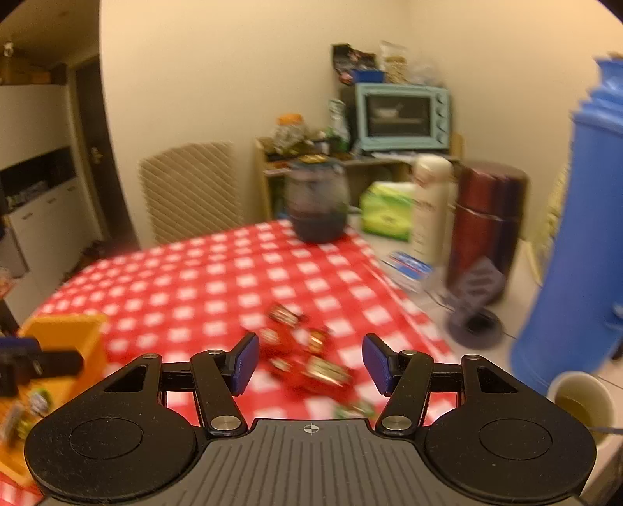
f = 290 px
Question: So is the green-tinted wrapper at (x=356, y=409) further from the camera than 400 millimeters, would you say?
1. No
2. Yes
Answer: 1. No

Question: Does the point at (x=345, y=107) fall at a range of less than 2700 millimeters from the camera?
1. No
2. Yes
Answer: 2. Yes

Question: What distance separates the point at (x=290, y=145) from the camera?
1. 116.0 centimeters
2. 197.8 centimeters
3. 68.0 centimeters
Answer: 1. 116.0 centimeters

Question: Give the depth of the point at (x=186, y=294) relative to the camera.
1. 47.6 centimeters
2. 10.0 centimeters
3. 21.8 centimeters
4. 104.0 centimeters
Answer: 1. 47.6 centimeters

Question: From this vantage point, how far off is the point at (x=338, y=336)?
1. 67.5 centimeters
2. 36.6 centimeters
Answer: 2. 36.6 centimeters

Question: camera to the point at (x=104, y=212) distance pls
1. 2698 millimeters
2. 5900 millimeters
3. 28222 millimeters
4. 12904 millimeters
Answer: 1. 2698 millimeters

